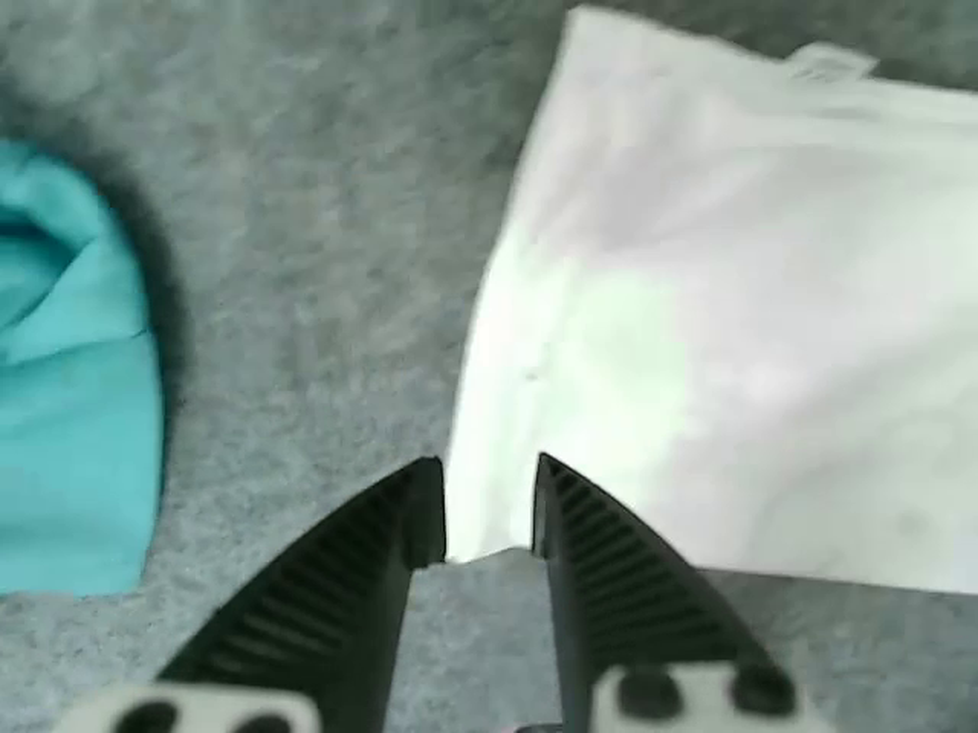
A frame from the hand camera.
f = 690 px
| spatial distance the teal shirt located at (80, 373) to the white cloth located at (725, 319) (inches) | 6 |
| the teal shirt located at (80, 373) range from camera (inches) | 6 |
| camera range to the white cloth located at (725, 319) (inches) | 7 |
